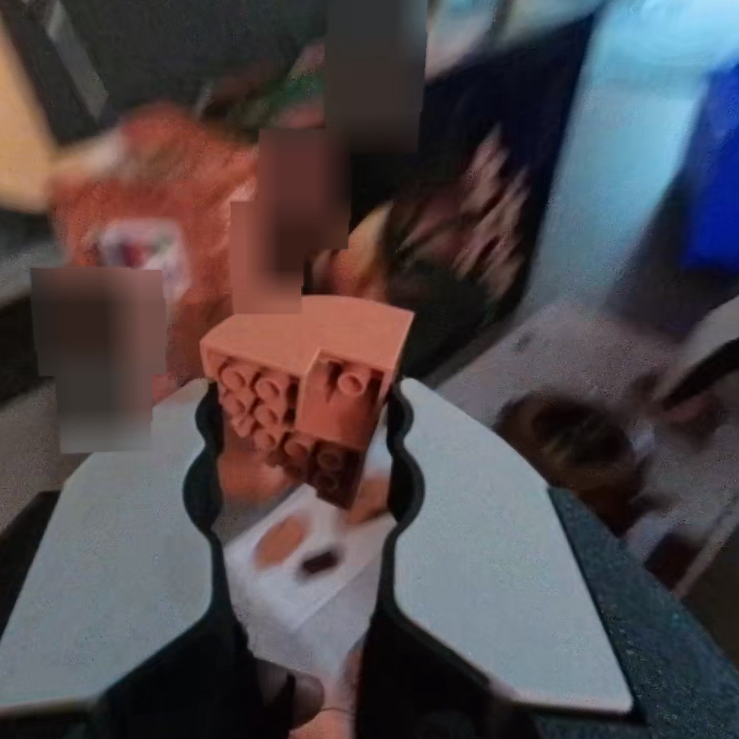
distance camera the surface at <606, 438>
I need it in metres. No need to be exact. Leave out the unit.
0.33
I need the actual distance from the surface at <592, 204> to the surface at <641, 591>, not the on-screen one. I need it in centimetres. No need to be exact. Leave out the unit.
55
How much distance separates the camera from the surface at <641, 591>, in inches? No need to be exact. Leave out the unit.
3
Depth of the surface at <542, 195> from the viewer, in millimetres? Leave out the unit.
389
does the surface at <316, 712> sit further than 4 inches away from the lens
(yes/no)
yes
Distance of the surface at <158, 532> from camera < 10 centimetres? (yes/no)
yes
